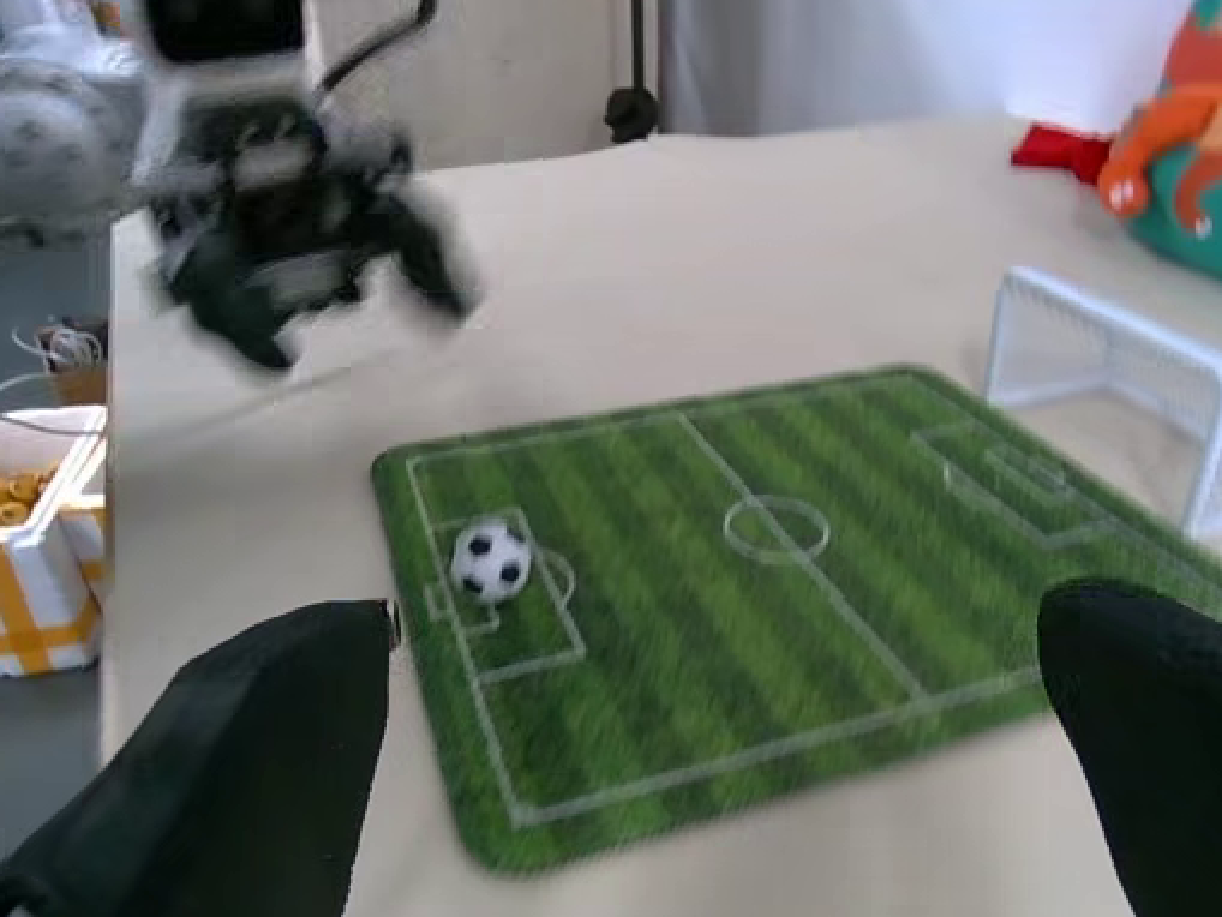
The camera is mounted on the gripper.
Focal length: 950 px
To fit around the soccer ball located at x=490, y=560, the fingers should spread twenty-two millimetres.
